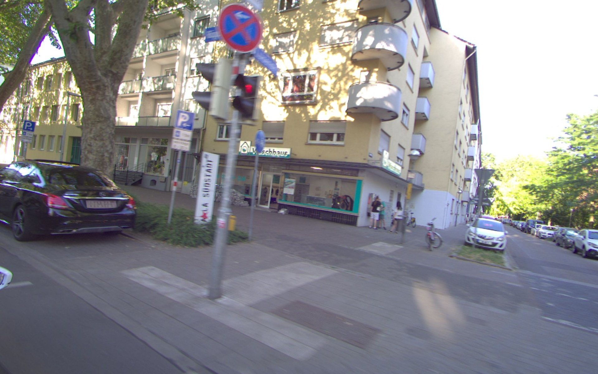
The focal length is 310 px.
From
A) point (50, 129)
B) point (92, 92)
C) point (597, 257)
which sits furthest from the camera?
point (50, 129)

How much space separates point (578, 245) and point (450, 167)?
9237 mm

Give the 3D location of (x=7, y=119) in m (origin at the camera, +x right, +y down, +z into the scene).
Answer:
(-42.05, -10.47, 44.17)

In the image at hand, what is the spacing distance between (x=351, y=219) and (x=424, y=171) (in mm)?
12591

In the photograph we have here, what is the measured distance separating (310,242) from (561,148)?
42.1 m

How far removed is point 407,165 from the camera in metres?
24.0

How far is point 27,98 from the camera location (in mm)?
40438

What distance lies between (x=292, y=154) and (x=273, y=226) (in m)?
6.94

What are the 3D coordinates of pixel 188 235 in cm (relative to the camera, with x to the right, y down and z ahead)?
(-253, 88, 695)

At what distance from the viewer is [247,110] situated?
377 centimetres

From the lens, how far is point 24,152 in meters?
39.7

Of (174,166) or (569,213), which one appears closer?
(174,166)

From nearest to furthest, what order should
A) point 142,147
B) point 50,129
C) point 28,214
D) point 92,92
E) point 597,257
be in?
point 28,214, point 92,92, point 597,257, point 142,147, point 50,129

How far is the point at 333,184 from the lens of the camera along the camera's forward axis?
22.3m

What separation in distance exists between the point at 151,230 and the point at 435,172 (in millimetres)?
23200

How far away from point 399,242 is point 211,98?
10.5m

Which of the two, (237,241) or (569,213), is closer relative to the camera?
(237,241)

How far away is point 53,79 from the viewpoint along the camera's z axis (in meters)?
36.3

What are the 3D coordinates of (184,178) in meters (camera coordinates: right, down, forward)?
(-8.84, -1.27, 23.42)

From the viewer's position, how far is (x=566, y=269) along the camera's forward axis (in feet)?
41.0

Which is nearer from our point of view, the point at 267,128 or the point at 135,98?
the point at 267,128

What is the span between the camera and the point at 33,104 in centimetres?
3897

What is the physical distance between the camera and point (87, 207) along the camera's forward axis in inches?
222
